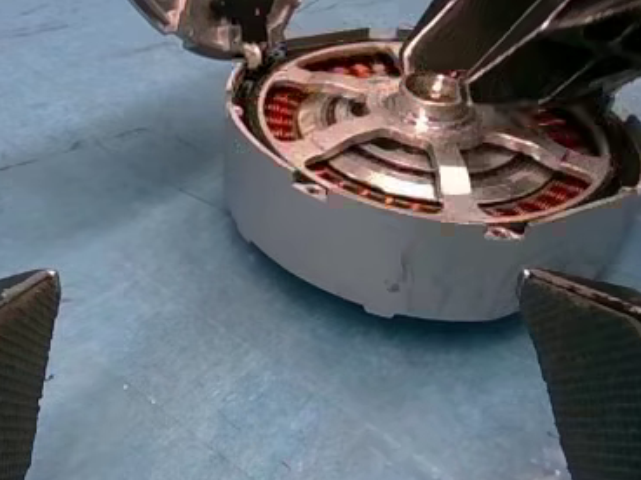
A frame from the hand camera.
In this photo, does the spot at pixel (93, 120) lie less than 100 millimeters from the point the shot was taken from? no
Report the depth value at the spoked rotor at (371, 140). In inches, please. 6.2 inches
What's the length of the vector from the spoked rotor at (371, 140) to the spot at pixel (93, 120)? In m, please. 0.095 meters
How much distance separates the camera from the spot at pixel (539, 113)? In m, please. 0.169 meters
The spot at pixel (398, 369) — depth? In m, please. 0.141 meters
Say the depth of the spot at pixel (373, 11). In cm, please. 30.9 centimeters
